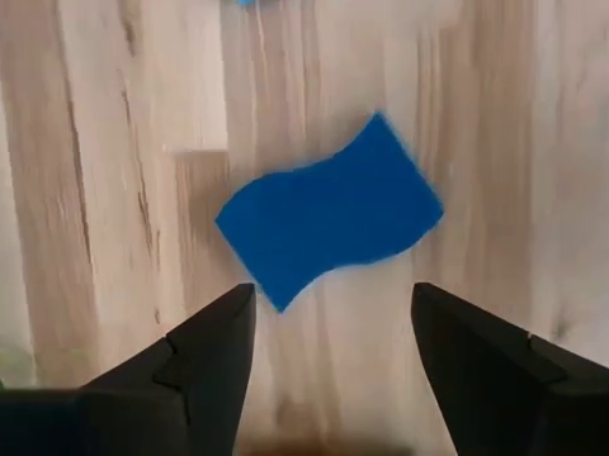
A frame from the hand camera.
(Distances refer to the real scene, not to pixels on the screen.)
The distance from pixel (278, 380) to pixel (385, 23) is 206 mm.
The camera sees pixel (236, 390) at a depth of 86 mm.
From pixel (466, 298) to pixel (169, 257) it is 168 mm.
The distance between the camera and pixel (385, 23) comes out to 216 mm.
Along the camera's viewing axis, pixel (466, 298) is 225 mm out.
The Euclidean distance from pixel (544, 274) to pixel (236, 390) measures 198 mm.
